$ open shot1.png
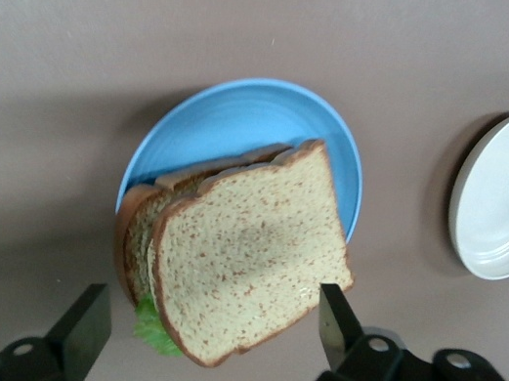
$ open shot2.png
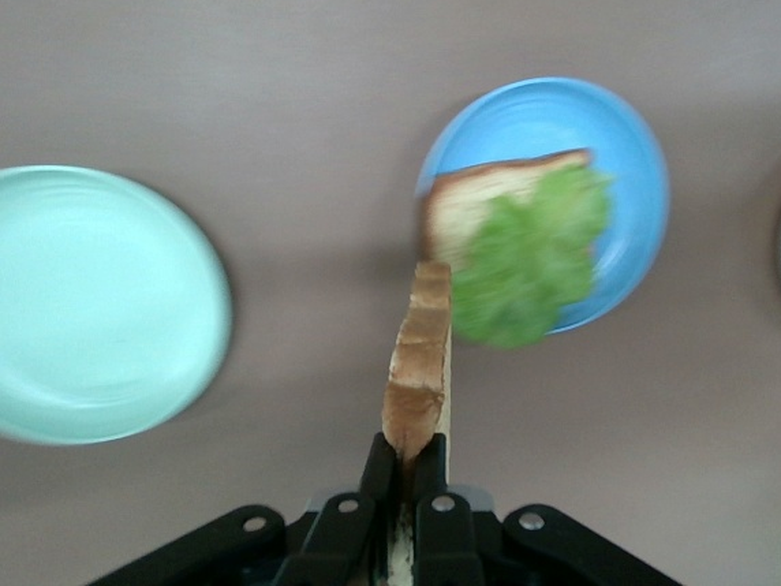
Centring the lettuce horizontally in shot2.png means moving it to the left.
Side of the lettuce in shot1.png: left.
